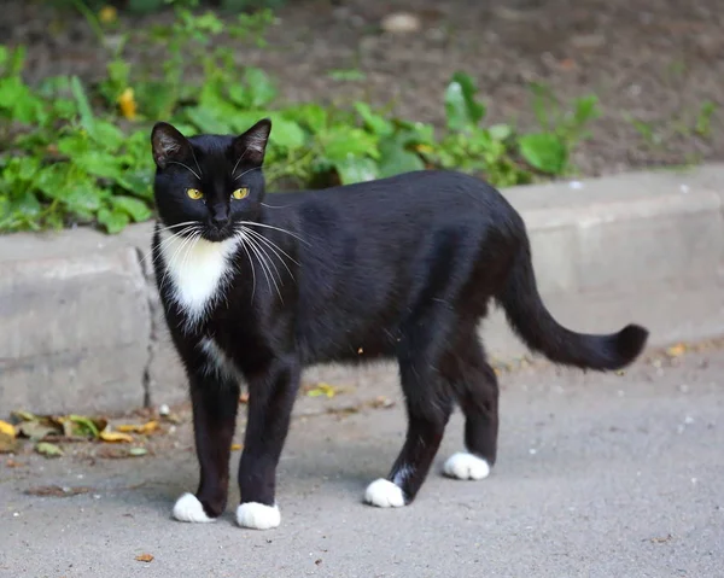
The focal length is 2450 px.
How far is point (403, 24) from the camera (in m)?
15.234
